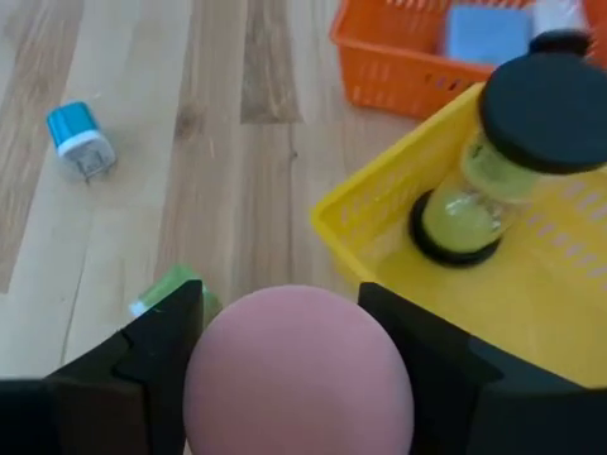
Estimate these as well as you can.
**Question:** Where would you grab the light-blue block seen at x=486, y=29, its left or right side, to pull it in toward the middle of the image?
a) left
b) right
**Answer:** a

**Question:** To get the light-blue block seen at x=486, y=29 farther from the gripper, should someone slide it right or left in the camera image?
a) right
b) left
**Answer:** a

